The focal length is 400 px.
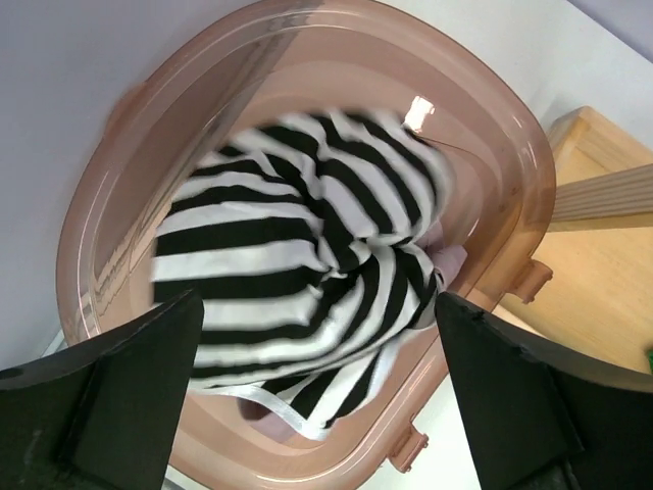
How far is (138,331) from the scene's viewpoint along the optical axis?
0.328 ft

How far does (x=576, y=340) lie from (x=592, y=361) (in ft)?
1.464

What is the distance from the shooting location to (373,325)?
32.2 cm

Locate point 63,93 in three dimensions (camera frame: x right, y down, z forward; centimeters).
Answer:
(-17.4, -10.2, 25.9)

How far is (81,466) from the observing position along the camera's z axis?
2.92 inches

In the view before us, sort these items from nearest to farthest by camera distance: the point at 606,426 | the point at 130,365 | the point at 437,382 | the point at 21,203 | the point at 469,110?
the point at 606,426 < the point at 130,365 < the point at 21,203 < the point at 437,382 < the point at 469,110

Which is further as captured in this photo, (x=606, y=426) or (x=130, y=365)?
(x=130, y=365)

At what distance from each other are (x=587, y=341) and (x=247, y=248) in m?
0.405

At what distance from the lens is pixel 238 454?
35.4 cm

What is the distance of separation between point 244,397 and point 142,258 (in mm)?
191

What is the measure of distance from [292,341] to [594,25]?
50.0 centimetres

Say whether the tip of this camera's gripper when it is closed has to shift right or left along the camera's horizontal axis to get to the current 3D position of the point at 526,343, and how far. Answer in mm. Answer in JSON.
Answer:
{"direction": "right", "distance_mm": 49}

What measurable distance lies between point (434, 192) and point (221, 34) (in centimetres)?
21.8

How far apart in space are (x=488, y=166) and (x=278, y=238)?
232 mm

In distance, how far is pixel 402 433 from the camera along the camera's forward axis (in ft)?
1.096

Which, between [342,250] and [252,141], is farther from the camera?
[252,141]

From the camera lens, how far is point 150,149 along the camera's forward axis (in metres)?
0.353

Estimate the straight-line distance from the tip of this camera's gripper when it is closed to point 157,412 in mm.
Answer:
66

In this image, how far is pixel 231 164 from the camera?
0.330 m

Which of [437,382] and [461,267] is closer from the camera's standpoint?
[437,382]

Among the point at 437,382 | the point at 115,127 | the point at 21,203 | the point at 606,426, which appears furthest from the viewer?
the point at 437,382

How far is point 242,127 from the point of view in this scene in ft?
1.423

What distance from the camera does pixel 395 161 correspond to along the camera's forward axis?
317 millimetres

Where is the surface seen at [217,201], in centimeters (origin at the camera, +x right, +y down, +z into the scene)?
(-8.5, -3.6, 30.6)

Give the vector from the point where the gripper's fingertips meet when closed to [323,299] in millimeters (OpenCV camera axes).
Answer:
(-1, 20, 160)

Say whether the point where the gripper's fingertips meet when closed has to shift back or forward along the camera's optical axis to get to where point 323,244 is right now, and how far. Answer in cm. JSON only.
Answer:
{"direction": "forward", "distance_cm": 15.5}

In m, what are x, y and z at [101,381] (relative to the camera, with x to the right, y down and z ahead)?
(-0.046, 0.027, 0.080)
